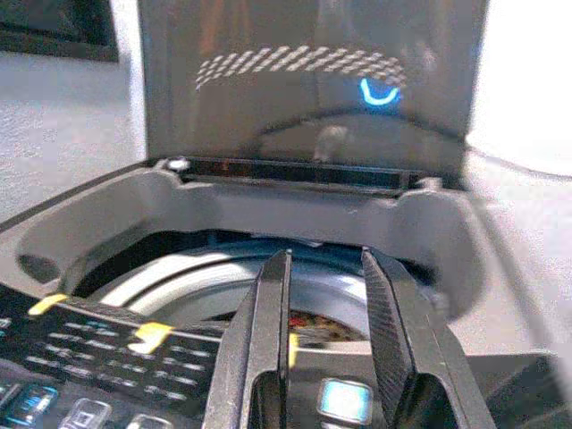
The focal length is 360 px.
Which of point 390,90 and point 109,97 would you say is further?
point 109,97

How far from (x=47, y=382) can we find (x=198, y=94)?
15.62 inches

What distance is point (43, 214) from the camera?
36.7cm

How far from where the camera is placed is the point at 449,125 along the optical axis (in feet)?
1.41

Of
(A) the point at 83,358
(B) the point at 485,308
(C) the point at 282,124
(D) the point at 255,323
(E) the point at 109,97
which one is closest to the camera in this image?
(D) the point at 255,323

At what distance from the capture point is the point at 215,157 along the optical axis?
1.724 feet

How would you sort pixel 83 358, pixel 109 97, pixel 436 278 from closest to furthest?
pixel 83 358
pixel 436 278
pixel 109 97

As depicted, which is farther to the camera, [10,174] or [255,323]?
[10,174]

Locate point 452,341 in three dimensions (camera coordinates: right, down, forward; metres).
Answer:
(0.033, 0.026, 0.072)

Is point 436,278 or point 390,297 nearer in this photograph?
point 390,297

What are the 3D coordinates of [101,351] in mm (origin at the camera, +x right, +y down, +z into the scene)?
(-106, 81, 207)

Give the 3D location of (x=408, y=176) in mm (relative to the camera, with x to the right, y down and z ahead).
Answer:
(146, -40, 433)

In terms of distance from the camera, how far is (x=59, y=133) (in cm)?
55.1

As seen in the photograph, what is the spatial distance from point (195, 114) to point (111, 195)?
6.25 inches

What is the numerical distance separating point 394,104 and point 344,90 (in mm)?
63

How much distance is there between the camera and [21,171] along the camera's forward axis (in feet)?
1.66

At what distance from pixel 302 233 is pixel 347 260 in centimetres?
7.4

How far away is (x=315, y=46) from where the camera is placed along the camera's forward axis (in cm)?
44.3

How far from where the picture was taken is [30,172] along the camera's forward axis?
52.0 cm

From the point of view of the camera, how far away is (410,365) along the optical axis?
2.70 inches

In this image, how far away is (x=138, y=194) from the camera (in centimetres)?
48.2

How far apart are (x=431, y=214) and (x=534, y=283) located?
0.17 meters

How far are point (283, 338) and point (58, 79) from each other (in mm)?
620
